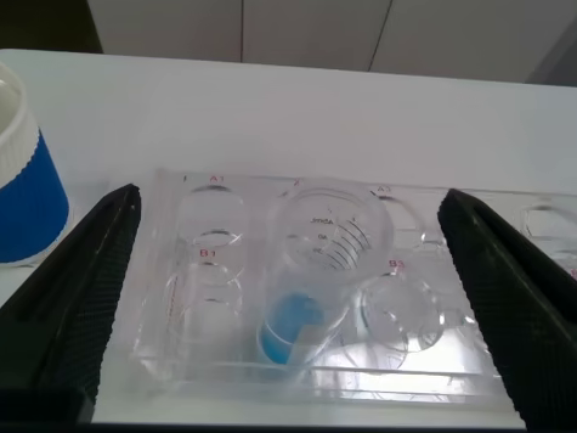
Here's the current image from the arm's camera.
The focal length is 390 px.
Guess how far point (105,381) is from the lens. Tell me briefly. 18.5 centimetres.
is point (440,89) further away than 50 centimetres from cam no
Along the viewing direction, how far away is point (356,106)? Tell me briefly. Its depth is about 30.6 centimetres.
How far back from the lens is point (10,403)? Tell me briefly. Estimated at 5.6 centimetres.
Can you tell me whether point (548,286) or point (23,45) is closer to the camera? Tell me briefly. Point (548,286), by the look of it.
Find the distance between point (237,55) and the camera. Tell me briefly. 120.4 centimetres or so.
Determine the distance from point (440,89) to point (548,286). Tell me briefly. It's about 27.2 centimetres.
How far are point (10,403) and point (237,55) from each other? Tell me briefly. roughly 126.8 centimetres
